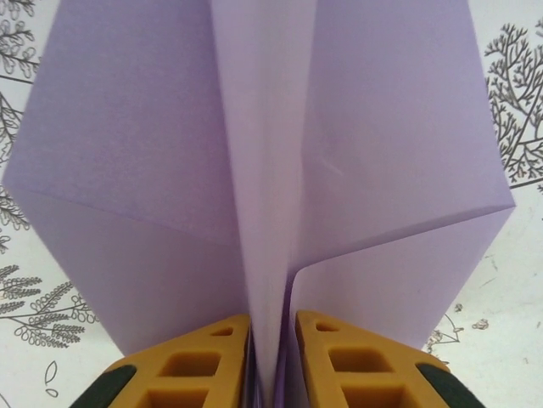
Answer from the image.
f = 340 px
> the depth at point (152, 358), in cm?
6.7 centimeters
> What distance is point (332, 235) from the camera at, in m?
0.091 meters
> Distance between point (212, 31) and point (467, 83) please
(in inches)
2.6 inches
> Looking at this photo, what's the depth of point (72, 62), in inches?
3.3 inches
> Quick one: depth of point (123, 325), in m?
0.093 meters
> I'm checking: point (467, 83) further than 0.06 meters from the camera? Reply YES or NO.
YES
